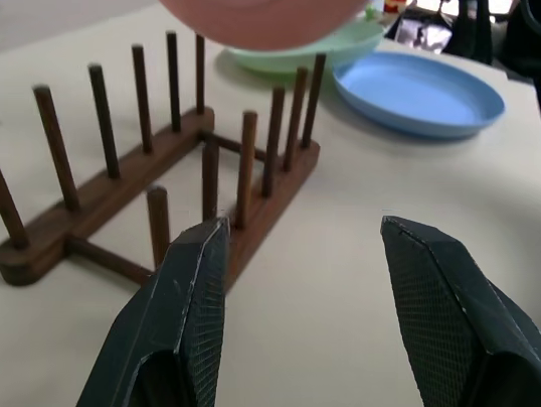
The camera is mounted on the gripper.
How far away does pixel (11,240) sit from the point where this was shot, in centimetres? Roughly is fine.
Approximately 22 cm.

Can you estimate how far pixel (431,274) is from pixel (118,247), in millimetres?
It's about 212 mm.

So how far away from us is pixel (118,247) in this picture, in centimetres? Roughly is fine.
Looks like 25 cm.

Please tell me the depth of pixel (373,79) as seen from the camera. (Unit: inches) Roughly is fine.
20 in or so.

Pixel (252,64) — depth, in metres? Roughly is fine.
Approximately 0.45 m.

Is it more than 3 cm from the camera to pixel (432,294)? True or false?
True

